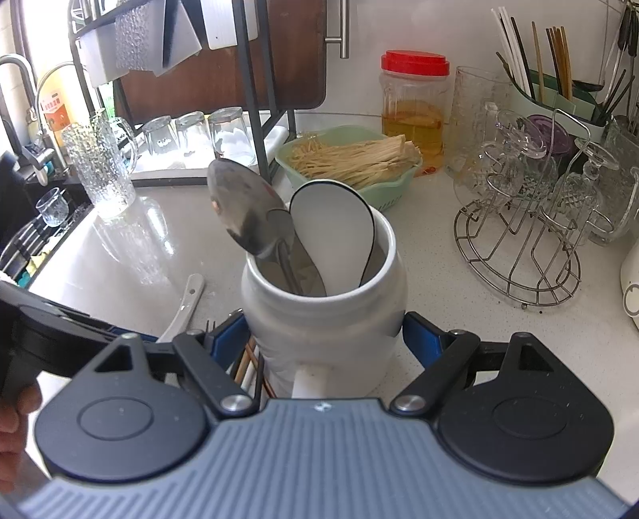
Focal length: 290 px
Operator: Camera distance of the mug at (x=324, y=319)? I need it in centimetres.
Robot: about 9.7 centimetres
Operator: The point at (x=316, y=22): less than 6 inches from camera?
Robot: no
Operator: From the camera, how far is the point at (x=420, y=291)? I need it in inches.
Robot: about 10.2 inches
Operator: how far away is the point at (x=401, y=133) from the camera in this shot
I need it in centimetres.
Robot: about 35.9 centimetres
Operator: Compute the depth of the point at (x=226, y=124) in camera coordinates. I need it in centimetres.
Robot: about 37.8 centimetres
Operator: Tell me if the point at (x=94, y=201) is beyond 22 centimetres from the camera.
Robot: yes
